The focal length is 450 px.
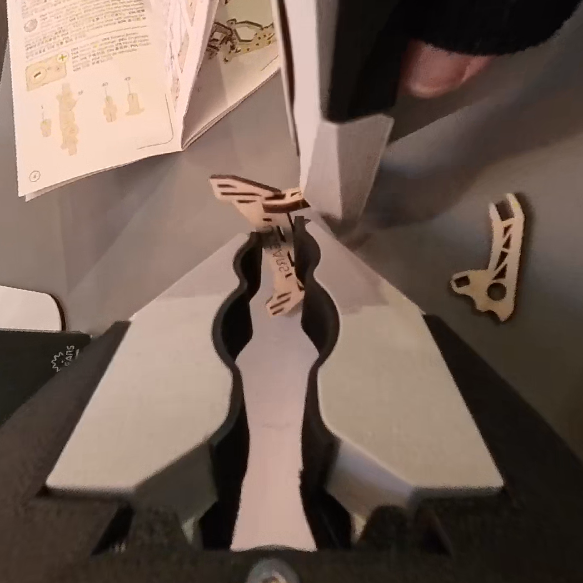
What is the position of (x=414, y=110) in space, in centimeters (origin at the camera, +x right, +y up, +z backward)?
(2.8, 4.3, -10.5)

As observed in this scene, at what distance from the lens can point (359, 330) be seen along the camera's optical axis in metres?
0.09

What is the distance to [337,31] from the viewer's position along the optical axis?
6.6 centimetres

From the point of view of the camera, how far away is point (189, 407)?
2.95 inches

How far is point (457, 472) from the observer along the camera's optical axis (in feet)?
0.22

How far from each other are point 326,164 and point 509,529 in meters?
0.08

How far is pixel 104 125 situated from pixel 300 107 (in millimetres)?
161

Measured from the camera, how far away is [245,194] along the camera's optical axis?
0.461 feet

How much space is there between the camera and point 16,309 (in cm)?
30.8

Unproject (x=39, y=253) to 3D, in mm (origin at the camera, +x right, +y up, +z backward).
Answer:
(-177, 28, -304)

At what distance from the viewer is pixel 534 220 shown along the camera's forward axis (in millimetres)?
125

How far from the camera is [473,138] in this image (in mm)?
136

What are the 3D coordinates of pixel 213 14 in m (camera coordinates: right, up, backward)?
(-0.028, 0.098, -0.153)

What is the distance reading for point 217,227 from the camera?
0.20m
